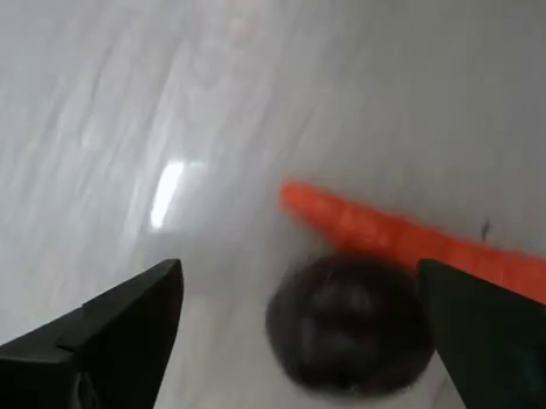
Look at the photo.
> How far should the end effector advance along its axis to be level with the orange carrot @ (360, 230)? Reply in plain English.
Around 7.5 cm to go.
> Left or right: where is the orange carrot relative to the jaws? Reply in plain English.
It's right for the orange carrot.
